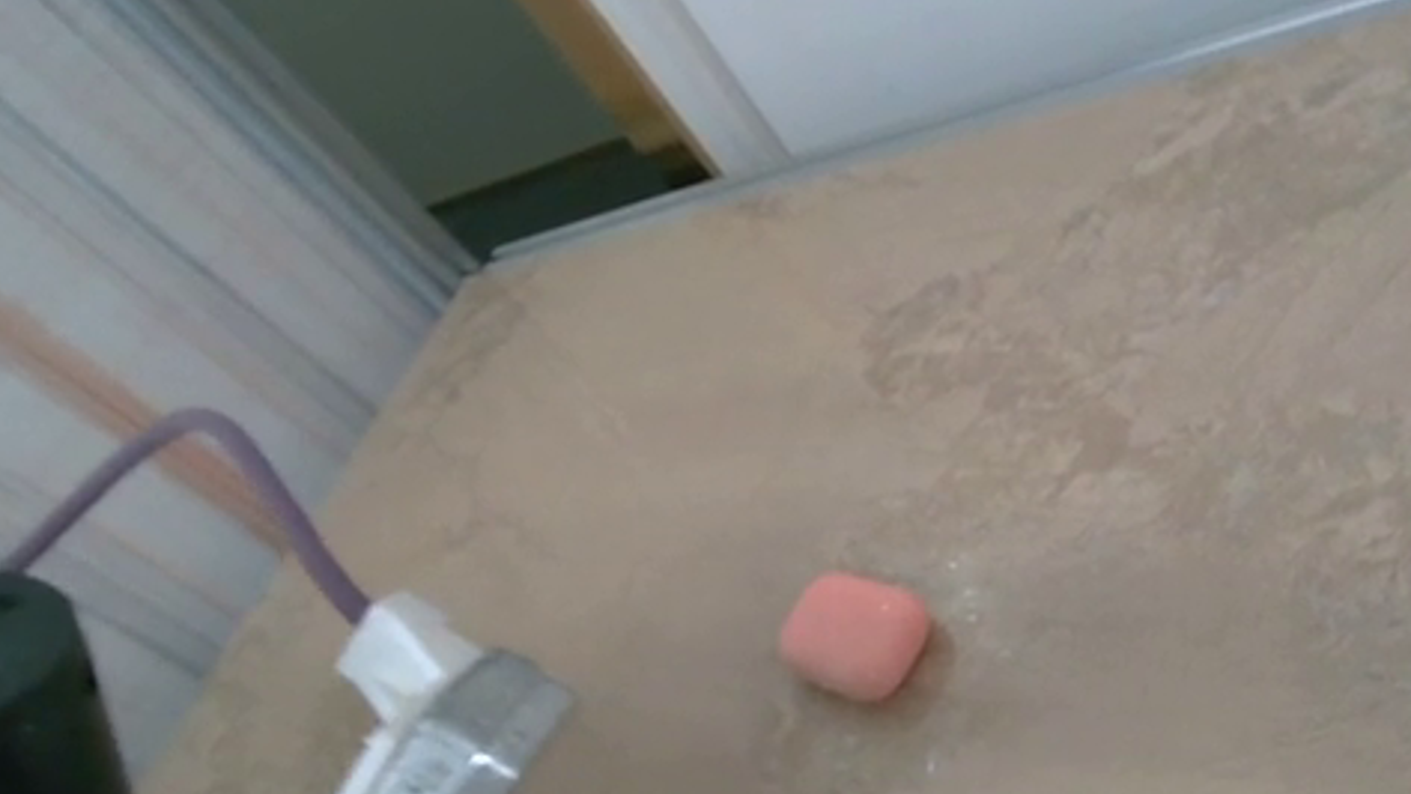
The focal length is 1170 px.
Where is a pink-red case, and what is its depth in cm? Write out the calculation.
Location: (854, 631)
Edge pixels: (829, 689), (882, 583)
Span in pixels = √((882 − 829)² + (689 − 583)²) = 119 px
Real span ≈ 4.5 cm
Distance = focal length × real span / span in pixels = 1170 × 4.5 / 119 = 44.2 cm
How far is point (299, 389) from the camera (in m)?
0.88
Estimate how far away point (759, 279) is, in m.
0.67
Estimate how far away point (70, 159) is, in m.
0.76
